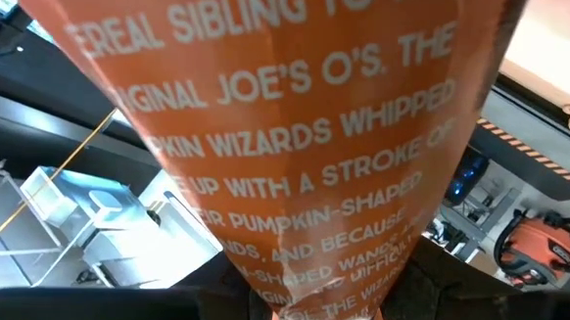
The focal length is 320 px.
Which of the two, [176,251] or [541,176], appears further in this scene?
[176,251]

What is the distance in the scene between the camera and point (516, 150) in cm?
217.5

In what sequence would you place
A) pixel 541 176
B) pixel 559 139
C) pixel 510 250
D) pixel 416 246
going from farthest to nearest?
pixel 510 250, pixel 541 176, pixel 559 139, pixel 416 246

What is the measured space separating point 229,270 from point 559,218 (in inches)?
134.49

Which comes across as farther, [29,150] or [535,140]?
[29,150]

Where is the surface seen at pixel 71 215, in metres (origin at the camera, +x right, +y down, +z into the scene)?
(-1.592, 0.417, 2.356)

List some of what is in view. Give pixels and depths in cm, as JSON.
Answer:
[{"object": "narrow orange side panel", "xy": [316, 262], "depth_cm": 5.7}]

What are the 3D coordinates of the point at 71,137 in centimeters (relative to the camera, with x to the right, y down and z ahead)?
(-168.7, -17.7, 252.5)

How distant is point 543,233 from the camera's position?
8.460 ft

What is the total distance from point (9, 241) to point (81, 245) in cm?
42.7

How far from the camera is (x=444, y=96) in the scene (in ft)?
0.145

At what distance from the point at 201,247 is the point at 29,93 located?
175.6 centimetres

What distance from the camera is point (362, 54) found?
0.038 metres

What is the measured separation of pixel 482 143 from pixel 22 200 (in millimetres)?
3510

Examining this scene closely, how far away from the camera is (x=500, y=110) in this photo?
76.04 inches

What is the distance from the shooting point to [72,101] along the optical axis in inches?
94.56

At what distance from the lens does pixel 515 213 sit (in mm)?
2919

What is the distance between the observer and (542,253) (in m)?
2.550
